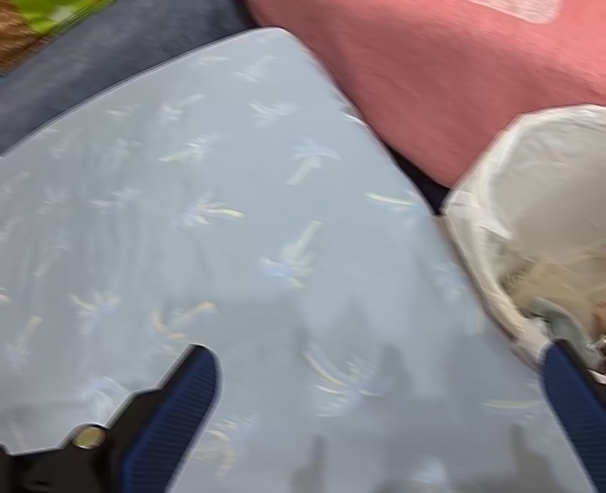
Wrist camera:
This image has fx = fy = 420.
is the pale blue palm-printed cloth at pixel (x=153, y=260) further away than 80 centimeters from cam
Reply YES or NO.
NO
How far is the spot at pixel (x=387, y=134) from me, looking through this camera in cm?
56.6
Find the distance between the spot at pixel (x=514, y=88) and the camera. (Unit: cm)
35.4
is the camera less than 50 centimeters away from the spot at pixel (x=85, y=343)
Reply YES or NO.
YES
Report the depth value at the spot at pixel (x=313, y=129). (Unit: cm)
35.6
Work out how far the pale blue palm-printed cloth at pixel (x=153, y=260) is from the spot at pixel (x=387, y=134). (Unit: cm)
38.3
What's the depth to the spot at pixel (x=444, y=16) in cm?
37.7
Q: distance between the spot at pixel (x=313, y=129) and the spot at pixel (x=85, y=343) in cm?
25.5
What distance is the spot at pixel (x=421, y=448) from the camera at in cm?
19.3
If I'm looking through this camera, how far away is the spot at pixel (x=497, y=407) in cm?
19.3
